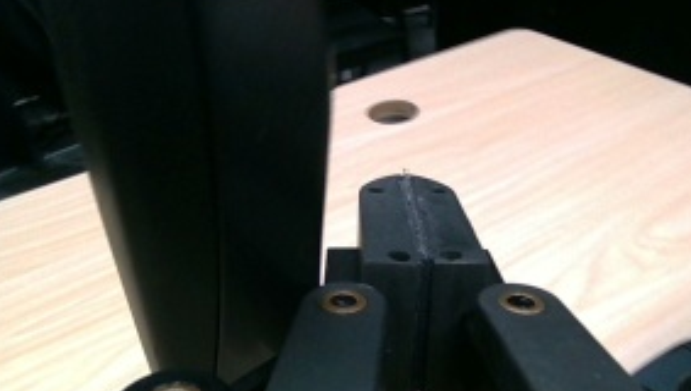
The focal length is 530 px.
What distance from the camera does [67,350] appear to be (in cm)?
32.2

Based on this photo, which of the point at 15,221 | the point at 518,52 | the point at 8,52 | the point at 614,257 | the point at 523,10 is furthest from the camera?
the point at 8,52

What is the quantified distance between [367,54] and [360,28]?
2.87 inches

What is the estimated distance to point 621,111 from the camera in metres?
0.482

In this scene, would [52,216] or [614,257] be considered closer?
[614,257]

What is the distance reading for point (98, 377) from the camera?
0.997 ft

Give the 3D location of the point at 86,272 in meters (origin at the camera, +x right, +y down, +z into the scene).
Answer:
(-0.183, 0.055, 0.379)

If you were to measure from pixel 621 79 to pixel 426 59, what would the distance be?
208 mm

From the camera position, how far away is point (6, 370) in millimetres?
315

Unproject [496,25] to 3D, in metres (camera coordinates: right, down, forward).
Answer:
(0.405, -0.452, 1.423)

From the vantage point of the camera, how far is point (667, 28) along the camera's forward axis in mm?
1102

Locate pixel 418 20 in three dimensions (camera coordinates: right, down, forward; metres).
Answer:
(0.191, -0.452, 1.393)

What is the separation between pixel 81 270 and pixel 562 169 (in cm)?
37.0

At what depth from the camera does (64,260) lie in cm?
39.1

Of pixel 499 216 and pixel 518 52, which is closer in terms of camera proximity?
pixel 499 216

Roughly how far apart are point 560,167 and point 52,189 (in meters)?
0.432

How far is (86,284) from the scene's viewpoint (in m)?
0.368

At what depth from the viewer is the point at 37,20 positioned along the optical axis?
1.723 m

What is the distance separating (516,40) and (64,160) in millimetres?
1496

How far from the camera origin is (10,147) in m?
1.464

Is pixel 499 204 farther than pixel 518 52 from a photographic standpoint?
No

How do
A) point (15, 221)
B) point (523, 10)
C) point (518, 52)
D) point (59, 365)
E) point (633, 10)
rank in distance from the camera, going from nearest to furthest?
point (59, 365)
point (15, 221)
point (518, 52)
point (633, 10)
point (523, 10)

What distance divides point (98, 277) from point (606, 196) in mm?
371
